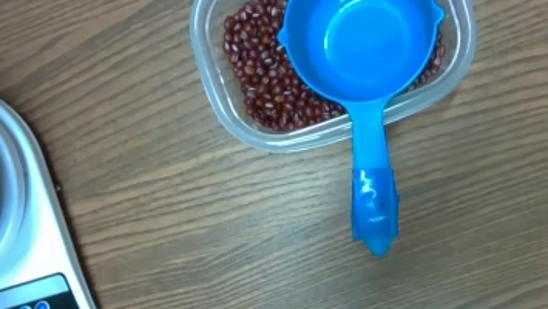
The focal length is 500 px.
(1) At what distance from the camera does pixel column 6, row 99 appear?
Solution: From the lens, pixel column 6, row 99 is about 404 millimeters away.
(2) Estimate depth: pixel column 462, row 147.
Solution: The estimated depth of pixel column 462, row 147 from the camera is 349 millimeters.
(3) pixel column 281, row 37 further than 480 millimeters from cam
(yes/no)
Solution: no
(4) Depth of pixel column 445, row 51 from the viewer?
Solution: In camera coordinates, pixel column 445, row 51 has a depth of 290 millimeters.
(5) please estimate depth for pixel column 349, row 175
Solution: Looking through the camera, pixel column 349, row 175 is about 362 millimeters away.
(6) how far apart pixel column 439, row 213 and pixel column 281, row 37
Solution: A straight line from pixel column 439, row 213 to pixel column 281, row 37 would be 168 millimeters long.
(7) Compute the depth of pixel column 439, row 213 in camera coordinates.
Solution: The camera is separated from pixel column 439, row 213 by 352 millimeters.
